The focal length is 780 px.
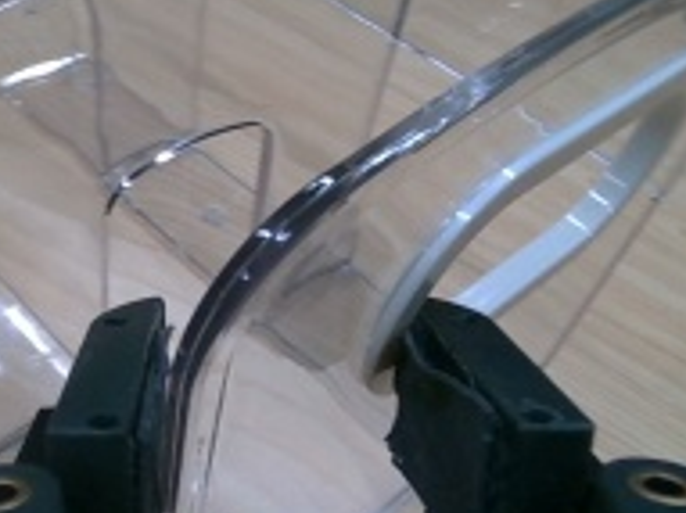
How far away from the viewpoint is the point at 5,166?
0.274m

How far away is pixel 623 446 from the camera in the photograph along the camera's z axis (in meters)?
0.241

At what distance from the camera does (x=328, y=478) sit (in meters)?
0.211

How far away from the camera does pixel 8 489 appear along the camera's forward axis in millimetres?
65

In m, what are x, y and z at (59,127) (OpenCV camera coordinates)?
(-0.111, -0.051, 0.295)

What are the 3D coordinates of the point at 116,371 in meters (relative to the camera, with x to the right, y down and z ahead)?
(-0.024, 0.012, 0.081)

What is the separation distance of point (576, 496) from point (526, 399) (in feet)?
0.033

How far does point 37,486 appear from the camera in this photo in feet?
0.214

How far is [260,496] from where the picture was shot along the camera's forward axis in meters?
0.202

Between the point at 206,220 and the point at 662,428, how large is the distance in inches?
6.32

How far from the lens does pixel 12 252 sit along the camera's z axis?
0.804ft

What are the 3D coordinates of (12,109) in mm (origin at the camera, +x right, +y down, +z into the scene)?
(-131, -59, 297)

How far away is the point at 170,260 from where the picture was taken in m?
0.259

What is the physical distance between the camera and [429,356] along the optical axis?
95 millimetres

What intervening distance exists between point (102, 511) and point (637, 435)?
209 mm
